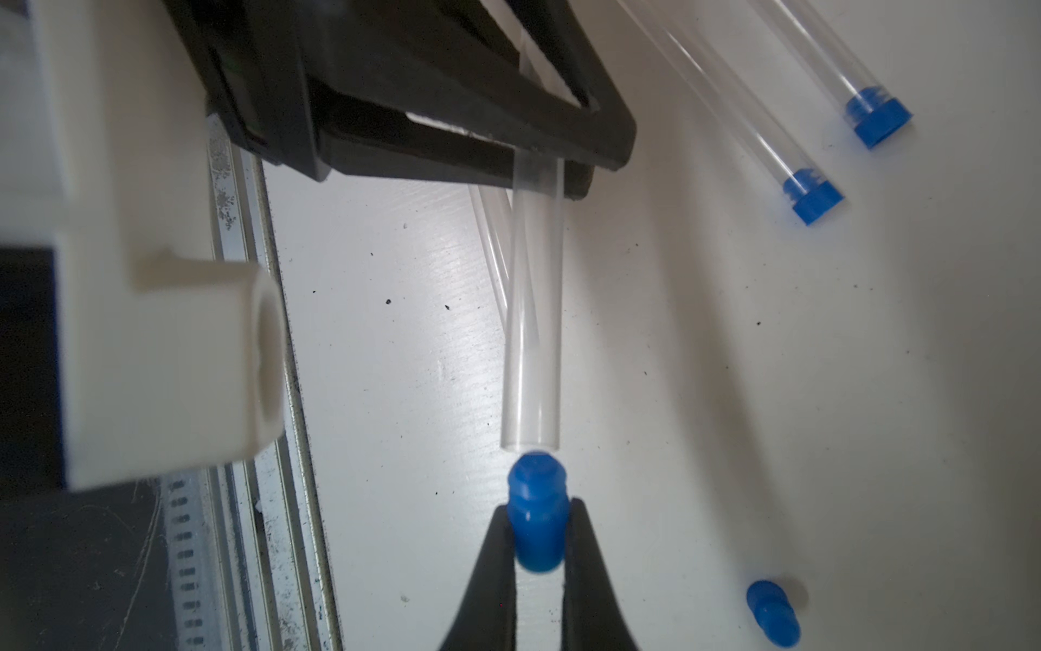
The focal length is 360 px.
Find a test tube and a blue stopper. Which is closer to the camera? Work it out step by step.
Test tube: at (876, 114), depth ≈ 15.0 cm
Blue stopper: at (540, 505), depth ≈ 8.2 cm
Depths: 8.2 < 15.0
Answer: blue stopper
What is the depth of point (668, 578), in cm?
17.4
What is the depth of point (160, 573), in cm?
25.5
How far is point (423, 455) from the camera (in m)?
0.210
